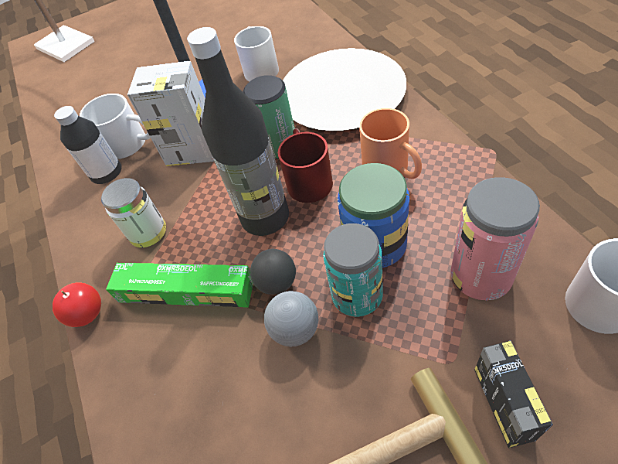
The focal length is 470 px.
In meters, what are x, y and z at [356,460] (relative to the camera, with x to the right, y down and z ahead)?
(0.049, 0.234, 0.485)

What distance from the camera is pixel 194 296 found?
0.625 m

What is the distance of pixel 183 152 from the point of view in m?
0.793

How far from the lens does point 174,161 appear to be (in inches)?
31.86

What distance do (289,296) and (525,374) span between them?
0.867ft

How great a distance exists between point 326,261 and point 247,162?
0.158m

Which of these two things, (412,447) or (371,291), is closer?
(412,447)

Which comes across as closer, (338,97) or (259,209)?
(259,209)

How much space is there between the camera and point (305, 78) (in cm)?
89.3

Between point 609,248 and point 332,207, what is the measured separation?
35.7 cm

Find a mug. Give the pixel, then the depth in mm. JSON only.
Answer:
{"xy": [390, 149], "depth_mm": 666}

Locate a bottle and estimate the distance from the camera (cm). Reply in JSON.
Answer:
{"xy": [239, 141], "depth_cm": 55.3}

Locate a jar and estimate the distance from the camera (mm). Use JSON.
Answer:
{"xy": [134, 213], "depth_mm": 657}

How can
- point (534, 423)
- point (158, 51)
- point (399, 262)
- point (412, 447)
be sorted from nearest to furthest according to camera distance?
point (534, 423)
point (412, 447)
point (399, 262)
point (158, 51)

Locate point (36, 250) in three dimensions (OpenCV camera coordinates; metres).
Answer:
(-0.928, 0.062, 1.612)

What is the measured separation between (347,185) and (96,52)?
31.83 inches

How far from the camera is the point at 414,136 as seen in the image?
779 millimetres

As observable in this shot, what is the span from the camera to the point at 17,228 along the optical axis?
1.686m

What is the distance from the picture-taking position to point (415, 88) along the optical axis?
1.828m

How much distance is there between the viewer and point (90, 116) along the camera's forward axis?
2.751ft

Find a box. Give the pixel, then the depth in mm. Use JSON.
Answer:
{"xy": [181, 284], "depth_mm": 626}
